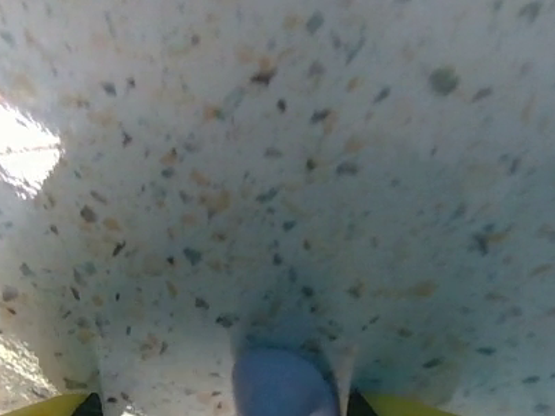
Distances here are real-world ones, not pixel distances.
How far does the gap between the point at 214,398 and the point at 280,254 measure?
3.0 cm

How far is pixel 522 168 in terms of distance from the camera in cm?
7.6

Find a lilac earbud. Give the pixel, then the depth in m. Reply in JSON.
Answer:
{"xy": [285, 412], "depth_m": 0.080}

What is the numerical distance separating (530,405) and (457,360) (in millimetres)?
16

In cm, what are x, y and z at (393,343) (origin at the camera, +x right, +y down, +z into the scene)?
(1.8, 2.2, 8.7)

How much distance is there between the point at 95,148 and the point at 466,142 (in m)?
0.050

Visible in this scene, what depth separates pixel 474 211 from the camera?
7.9cm

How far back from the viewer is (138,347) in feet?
0.282

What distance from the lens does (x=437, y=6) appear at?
0.068 m

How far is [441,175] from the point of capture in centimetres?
7.6

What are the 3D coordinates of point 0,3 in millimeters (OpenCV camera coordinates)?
(-35, -26, 65)

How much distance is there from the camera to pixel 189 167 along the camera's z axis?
7.4cm

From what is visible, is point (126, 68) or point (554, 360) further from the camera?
point (554, 360)

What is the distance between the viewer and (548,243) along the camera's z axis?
0.266 feet

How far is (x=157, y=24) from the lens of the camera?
0.067 meters

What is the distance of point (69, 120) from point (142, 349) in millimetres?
39
